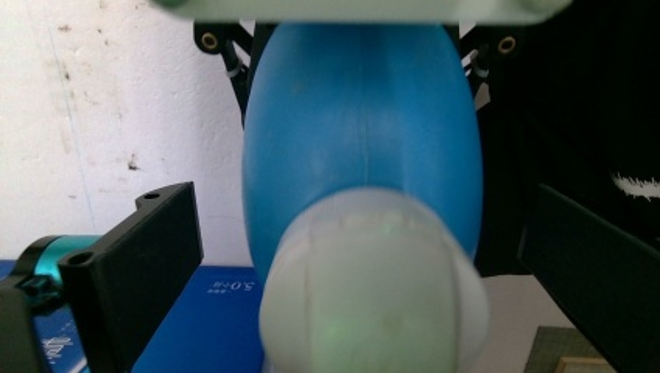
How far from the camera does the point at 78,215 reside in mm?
271

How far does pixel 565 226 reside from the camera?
8.3cm

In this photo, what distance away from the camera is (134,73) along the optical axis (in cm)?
24.2

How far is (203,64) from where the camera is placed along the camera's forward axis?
0.242m

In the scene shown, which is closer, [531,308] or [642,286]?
[642,286]

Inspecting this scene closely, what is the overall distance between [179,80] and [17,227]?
0.184 m

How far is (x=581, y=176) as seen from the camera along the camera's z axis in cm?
31.8

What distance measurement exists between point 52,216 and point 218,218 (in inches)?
5.26

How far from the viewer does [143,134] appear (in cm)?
25.4

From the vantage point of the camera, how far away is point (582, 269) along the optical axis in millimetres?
78

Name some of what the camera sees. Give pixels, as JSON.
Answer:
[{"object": "white cap", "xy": [374, 286]}]

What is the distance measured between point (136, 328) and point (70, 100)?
0.249 metres

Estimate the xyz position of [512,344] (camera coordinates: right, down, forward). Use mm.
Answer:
(616, 532, 1130)

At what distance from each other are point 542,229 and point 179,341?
206 mm

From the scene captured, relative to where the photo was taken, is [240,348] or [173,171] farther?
[173,171]

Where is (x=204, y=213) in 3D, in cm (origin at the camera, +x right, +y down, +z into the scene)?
(-10.2, 2.2, 27.4)

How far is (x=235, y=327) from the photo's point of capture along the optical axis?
22.0 cm

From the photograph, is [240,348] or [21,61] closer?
[240,348]
